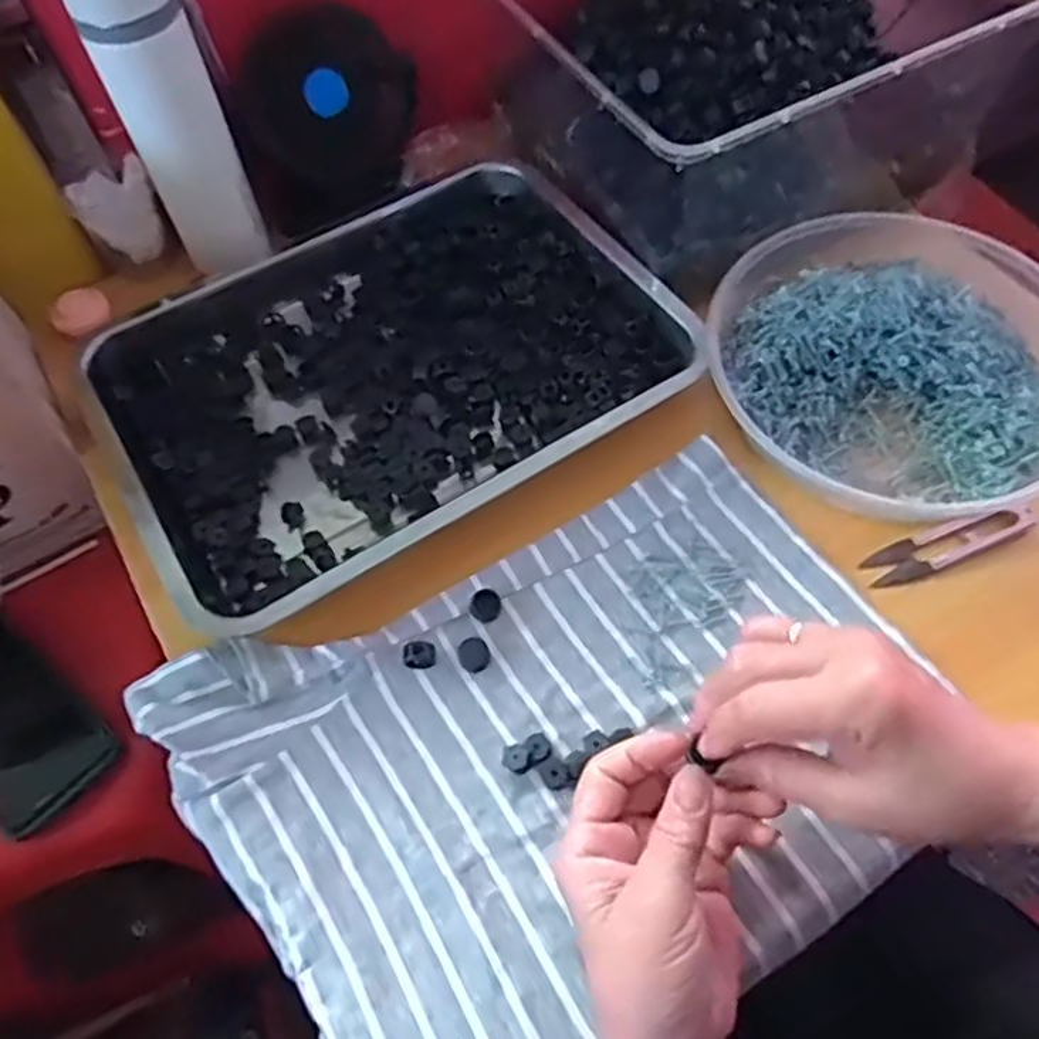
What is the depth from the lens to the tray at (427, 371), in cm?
53.3
